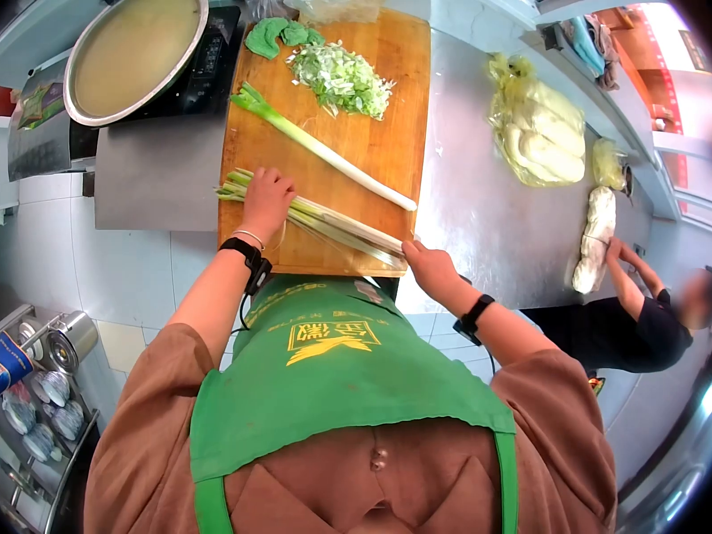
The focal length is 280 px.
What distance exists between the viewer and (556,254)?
0.827 meters

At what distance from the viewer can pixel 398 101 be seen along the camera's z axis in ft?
1.725

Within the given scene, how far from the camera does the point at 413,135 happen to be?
558mm

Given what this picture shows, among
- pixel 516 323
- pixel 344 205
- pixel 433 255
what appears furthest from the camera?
pixel 344 205

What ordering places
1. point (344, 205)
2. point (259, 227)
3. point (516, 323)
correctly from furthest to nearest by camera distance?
point (344, 205) > point (259, 227) > point (516, 323)

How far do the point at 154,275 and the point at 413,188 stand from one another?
135.1 cm

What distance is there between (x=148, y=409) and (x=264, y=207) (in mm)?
355

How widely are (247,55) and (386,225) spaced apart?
0.491 metres

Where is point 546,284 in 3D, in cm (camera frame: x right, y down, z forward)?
(72.8, 6.7, 85.6)

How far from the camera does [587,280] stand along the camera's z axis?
0.877 metres

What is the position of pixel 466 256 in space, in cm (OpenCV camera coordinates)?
(30.6, -3.0, 71.5)

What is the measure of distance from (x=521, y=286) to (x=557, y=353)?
605 mm

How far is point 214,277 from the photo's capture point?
1.140 ft

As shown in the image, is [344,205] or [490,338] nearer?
[490,338]

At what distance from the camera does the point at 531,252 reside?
2.551ft

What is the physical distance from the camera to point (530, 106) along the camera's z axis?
544 millimetres

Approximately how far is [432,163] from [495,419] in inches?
23.65

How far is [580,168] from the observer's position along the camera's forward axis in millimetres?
642

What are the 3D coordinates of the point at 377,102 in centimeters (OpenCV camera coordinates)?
(5.0, -34.7, 50.2)

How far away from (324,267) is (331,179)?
189mm

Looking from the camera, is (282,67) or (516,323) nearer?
(516,323)

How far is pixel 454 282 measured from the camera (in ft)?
1.472

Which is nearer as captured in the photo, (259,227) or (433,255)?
(259,227)
